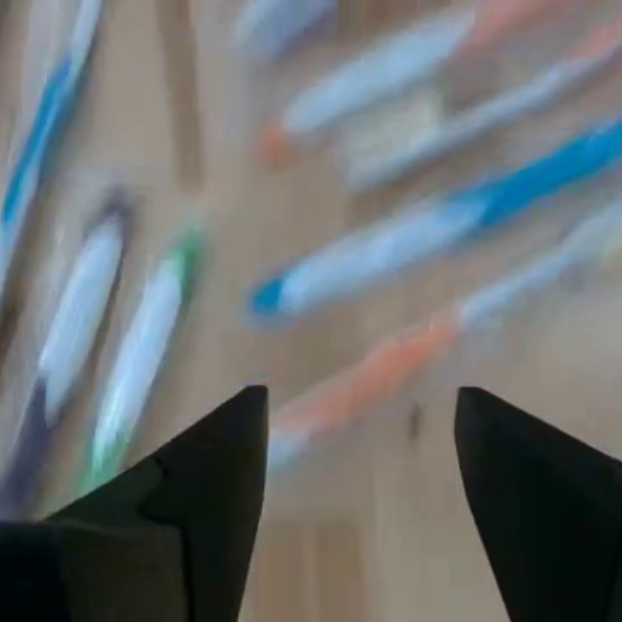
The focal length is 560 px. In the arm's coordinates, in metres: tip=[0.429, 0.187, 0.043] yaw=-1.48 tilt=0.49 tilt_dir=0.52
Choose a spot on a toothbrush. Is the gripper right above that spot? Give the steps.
Toothbrush: at (368, 256)
Going straight down, the gripper lands at: (384, 393)
Error right in the image ≈ -0.005 m
Error up in the image ≈ 0.039 m
Image right, in the arm's axes = (cos(yaw), sin(yaw)) = (cos(-1.48), sin(-1.48)) = (0.091, -0.996)
Image up, in the arm's axes = (-sin(yaw), cos(yaw)) = (0.996, 0.091)
Move = error right × image right + error up × image up = -0.005 × (0.091, -0.996) + 0.039 × (0.996, 0.091) = (0.038, 0.009) m
New position = tip + move = (0.429, 0.187) + (0.038, 0.009) = (0.467, 0.196) m
Distance to move = √(0.038² + 0.009²) = 0.039 m
Lined up (within 0.02 m)? 0.039 ≥ 0.02, so no
